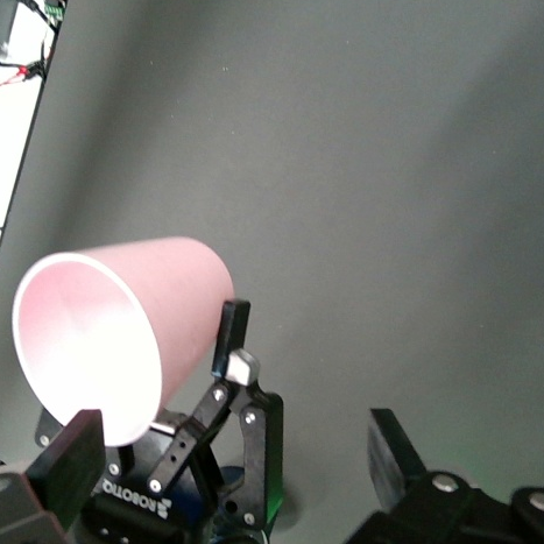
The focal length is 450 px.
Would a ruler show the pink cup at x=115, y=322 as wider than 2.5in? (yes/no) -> Yes.
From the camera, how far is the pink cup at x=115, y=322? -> Approximately 251mm.
